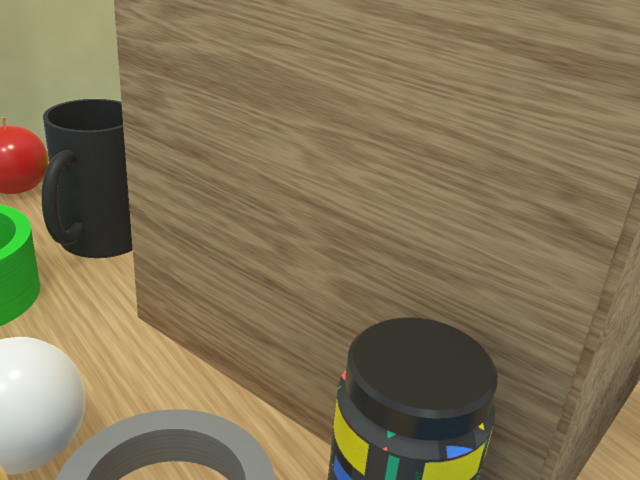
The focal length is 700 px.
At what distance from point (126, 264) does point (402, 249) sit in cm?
29.1

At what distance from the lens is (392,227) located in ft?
1.01

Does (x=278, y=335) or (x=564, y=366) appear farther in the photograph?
(x=278, y=335)

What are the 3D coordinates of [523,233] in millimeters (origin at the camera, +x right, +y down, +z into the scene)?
(77, -2, 267)

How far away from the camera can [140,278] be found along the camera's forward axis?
1.506 feet

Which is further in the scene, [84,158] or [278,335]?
[84,158]

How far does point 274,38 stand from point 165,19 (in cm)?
7.4

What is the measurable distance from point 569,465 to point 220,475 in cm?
17.6

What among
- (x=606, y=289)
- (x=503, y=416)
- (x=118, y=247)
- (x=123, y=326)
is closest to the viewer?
(x=606, y=289)

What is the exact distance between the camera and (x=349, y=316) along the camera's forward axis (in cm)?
34.5

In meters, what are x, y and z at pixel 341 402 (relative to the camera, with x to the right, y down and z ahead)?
(0.008, 0.063, 0.275)

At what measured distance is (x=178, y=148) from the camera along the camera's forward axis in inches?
15.11

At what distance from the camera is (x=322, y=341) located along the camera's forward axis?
365mm

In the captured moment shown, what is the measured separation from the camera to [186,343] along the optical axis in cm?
45.2

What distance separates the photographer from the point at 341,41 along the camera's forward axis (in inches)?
11.37

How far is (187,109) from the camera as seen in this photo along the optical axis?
36.7 cm

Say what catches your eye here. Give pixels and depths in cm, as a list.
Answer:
- mug (87, 178): 50.4 cm

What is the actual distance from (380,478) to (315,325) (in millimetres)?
112
